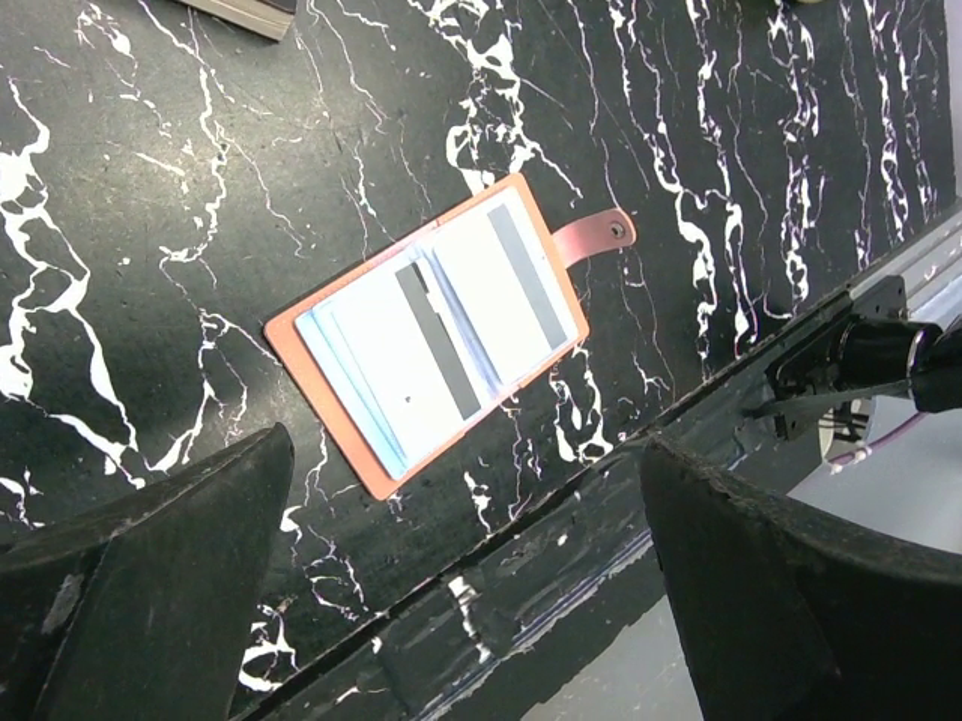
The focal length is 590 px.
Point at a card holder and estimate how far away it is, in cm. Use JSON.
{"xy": [323, 403], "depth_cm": 27.5}
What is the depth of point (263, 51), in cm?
24.6
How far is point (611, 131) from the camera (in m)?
0.347
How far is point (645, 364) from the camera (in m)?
0.386
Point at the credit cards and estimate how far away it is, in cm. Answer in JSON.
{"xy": [438, 322], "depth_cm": 29.6}
